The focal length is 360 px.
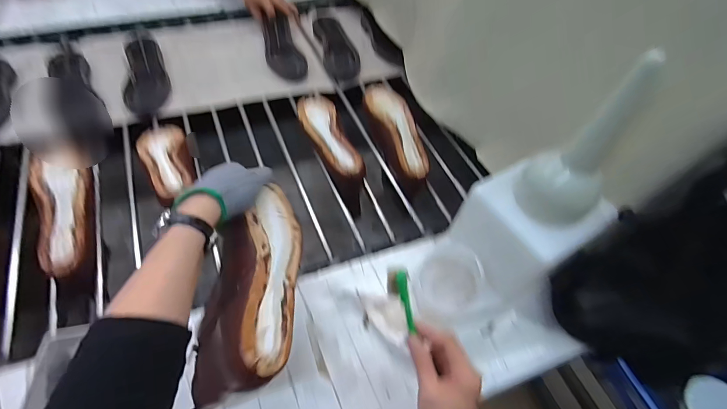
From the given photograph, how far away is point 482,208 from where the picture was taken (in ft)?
1.526

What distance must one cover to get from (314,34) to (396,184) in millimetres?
540

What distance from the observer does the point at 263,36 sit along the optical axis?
954mm

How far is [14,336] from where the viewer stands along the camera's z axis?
20.06 inches

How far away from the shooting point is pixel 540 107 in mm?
508

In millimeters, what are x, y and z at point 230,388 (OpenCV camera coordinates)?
(-130, 179, 350)

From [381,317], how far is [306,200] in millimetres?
274

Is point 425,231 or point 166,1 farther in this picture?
point 166,1

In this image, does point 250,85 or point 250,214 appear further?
point 250,85

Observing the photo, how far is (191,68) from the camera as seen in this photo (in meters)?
0.887

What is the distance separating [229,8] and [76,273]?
0.823 metres

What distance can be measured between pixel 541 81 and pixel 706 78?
0.560 feet

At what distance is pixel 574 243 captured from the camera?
0.432 metres

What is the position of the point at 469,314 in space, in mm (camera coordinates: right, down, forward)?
(148, 153, 502)

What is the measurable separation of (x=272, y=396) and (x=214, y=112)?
2.004 feet

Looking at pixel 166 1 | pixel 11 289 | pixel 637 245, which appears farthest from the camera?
pixel 166 1

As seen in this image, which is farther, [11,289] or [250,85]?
[250,85]

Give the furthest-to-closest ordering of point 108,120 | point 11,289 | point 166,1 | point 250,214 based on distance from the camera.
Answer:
point 166,1, point 108,120, point 11,289, point 250,214

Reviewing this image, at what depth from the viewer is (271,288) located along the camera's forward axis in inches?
14.97

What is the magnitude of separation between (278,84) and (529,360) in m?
0.752

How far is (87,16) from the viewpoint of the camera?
950 millimetres

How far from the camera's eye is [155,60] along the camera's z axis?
33.80 inches

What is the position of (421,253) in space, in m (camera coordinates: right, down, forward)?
(0.093, 0.079, 0.578)
